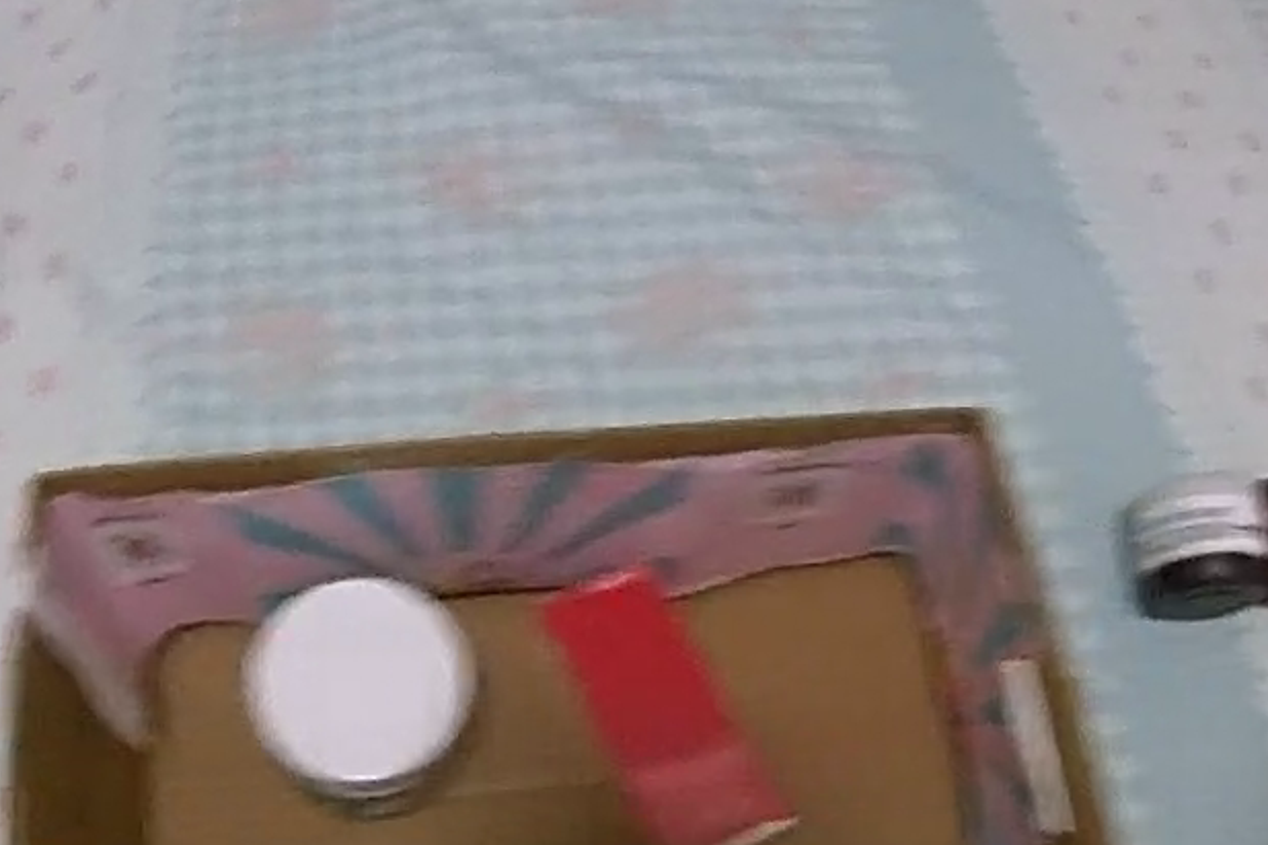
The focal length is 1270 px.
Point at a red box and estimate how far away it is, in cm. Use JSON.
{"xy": [668, 737], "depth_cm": 41.8}
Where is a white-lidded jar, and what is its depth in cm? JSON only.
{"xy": [360, 685], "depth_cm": 39.6}
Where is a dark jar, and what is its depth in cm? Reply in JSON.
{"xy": [1203, 552], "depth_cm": 48.0}
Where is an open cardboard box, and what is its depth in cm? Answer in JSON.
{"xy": [1024, 681], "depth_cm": 39.3}
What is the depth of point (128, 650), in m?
0.408
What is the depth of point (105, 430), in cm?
47.8
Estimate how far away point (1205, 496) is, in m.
0.495
